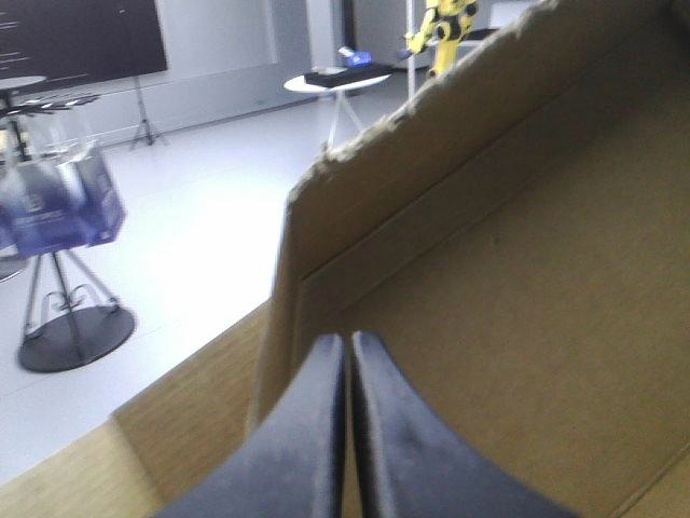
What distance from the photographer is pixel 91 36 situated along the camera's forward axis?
4621 mm

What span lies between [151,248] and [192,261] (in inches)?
14.61

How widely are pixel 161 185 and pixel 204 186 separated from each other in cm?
40.3

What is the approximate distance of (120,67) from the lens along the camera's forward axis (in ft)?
15.850

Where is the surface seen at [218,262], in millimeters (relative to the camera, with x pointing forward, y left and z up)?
(2998, 693, -170)

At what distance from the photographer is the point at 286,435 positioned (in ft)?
0.255

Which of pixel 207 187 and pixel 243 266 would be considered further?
pixel 207 187

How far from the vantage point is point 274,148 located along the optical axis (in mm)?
5016

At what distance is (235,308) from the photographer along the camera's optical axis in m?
2.544

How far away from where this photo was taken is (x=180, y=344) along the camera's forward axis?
2314 millimetres

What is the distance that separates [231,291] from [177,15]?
3.499 meters

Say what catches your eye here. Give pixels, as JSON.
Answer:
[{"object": "box", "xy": [516, 270]}]

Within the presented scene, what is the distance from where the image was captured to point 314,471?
0.068 meters

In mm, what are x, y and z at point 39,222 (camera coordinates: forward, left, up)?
(2103, 1179, 38)

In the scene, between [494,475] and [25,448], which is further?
[25,448]

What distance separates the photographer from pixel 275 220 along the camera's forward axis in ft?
11.426

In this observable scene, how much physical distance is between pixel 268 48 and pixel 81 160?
394.4 cm

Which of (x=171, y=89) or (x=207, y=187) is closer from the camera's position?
(x=207, y=187)
